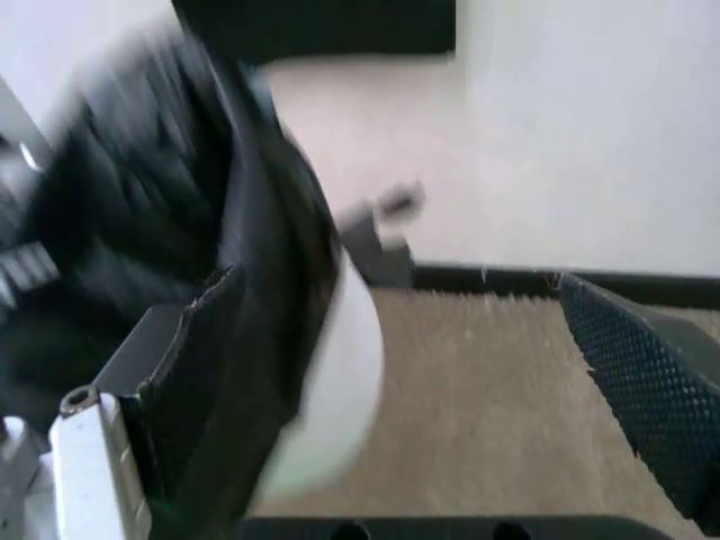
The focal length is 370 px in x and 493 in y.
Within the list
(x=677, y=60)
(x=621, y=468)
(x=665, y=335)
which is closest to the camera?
(x=665, y=335)

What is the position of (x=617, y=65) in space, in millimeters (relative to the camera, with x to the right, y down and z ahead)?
(285, -166, 390)

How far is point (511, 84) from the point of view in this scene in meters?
0.428

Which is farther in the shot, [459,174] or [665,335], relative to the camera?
[459,174]

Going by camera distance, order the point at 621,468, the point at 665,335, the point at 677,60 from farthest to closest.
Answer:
the point at 621,468
the point at 677,60
the point at 665,335

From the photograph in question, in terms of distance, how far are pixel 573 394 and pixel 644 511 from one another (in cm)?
13.1

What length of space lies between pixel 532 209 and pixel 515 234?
0.141 ft

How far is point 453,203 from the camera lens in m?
0.553

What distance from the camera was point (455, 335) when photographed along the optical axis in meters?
0.627

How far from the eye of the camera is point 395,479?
0.525 meters

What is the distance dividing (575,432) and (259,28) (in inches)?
22.69

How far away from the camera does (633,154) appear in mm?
443

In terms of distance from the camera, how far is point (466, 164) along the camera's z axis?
50.8 cm

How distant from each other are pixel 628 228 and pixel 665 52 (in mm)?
196

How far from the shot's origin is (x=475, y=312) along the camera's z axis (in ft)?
2.098

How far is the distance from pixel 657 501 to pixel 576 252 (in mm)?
264

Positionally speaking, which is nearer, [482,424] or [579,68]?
[579,68]

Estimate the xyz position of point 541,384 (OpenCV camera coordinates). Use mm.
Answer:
(287, 132, 555)

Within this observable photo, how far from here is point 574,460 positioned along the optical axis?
1.614 feet

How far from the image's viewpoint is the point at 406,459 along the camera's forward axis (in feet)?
1.764

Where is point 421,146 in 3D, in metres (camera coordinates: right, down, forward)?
(0.092, -0.129, 0.508)

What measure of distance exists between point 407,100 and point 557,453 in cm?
41.8
